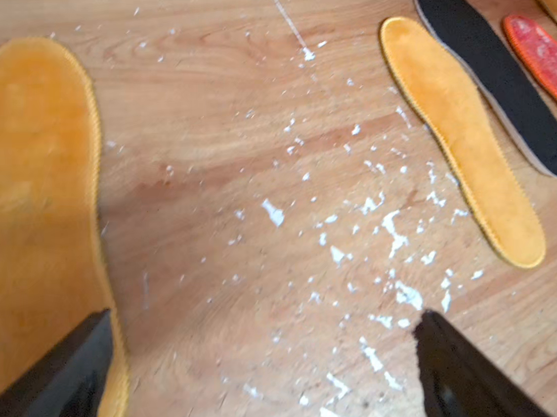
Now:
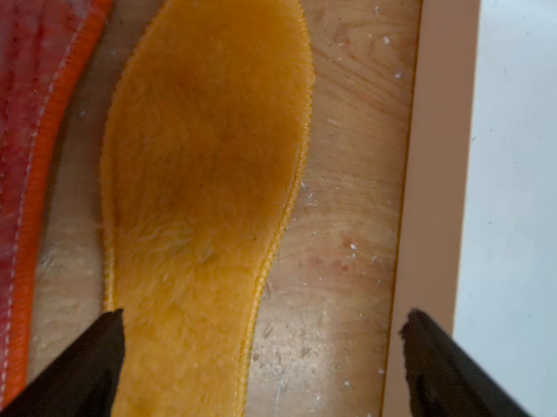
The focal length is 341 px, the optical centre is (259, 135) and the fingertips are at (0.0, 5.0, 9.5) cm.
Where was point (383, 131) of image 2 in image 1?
[163, 93]
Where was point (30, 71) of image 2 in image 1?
out of view
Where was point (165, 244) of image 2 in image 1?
[11, 206]
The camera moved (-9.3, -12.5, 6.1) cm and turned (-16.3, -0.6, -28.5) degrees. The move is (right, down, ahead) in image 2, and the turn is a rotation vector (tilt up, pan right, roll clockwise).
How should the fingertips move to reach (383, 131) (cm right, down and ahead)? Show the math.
Same point in image 1: (163, 93)
Lens distortion: small
With the camera's turn undone = (163, 93) rotated by (16.3, 0.6, 28.5) degrees = (217, -53)
Parallax in y = -53 - 131 = -184 px
Pixels from centre = -53 - 135 = -188 px
Depth = (focal length × move down - pixels from centre × move ahead) / parallax = (341 × (-12.5) - (-188) × 6.1) / (-184) = (-4262.5 - (-1146.8)) / (-184) = -3115.7 / (-184) = 16.9 cm
Right of the camera = (x - centre x) × depth / focal length = (383 - 259) × 16.9 / 341 = 6.1 cm
Down from the camera = (y - centre y) × depth / focal length = (131 - 135) × 16.9 / 341 = -0.2 cm
From the fingertips = (right, down, depth) - fingertips = (6.1, -0.2, 16.9) - (0.0, 5.0, 9.5) = (6.1, -5.2, 7.4) cm
Between the fingers? no
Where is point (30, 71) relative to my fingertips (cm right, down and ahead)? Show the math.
Same point in image 1: out of view, so can't triangulate
Depth ≈ 11.3 cm
Right of the camera = (x - centre x) × depth / focal length = (30 - 259) × 11.3 / 341 = -7.6 cm
Down from the camera = (y - centre y) × depth / focal length = (71 - 135) × 11.3 / 341 = -2.1 cm
From the fingertips = (right, down, depth) - fingertips = (-7.6, -2.1, 11.3) - (0.0, 5.0, 9.5) = (-7.6, -7.1, 1.8) cm
Between the fingers? no
